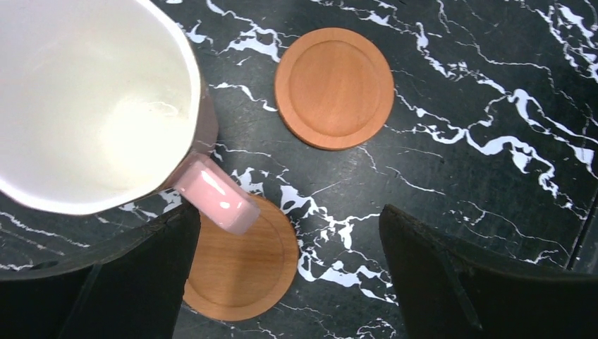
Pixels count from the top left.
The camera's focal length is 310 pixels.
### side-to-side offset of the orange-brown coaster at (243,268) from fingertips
Left 0.033 metres.

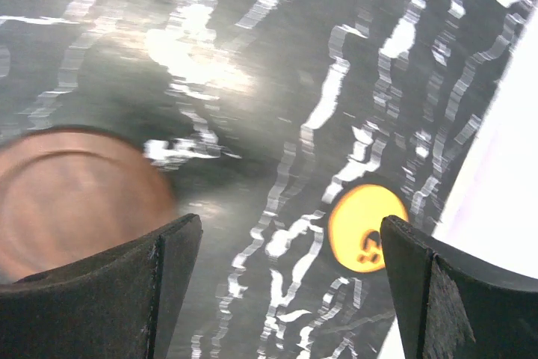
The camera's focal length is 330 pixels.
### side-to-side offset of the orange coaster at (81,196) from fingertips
Left 0.108 metres.

